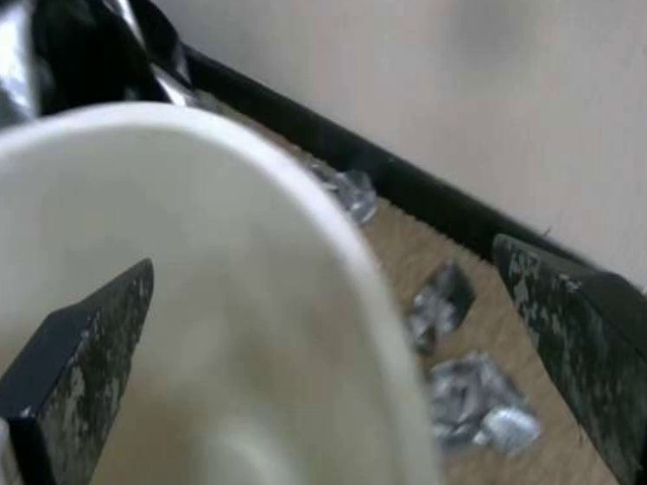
<question>Tell me the distance from the viewpoint to the spot at column 530, row 35. Give it in centimeters.</question>
<answer>The range from the camera to the spot at column 530, row 35 is 29.8 centimetres.</answer>
<question>Give me the range from the camera to the spot at column 361, row 25. Give it in centimeters.</question>
<answer>From the viewpoint of this photo, the spot at column 361, row 25 is 37.4 centimetres away.</answer>
<question>how far away is the spot at column 384, row 336 from the spot at column 530, row 35
Give it in centimeters.</question>
<answer>A straight line from the spot at column 530, row 35 to the spot at column 384, row 336 would be 23.9 centimetres long.</answer>
<question>is the spot at column 519, row 192 nearer to camera compared to the spot at column 555, row 7
Yes or no?</question>
<answer>no</answer>
<question>Which sits closer to the camera, the spot at column 231, row 215 or the spot at column 384, row 336, in this frame?</question>
<answer>Comparing the spot at column 231, row 215 and the spot at column 384, row 336, the smaller distance from the camera belongs to the spot at column 384, row 336.</answer>
<question>Looking at this photo, what's the depth of the spot at column 614, row 178? Give it in centimeters.</question>
<answer>The picture puts the spot at column 614, row 178 at a depth of 32.4 centimetres.</answer>
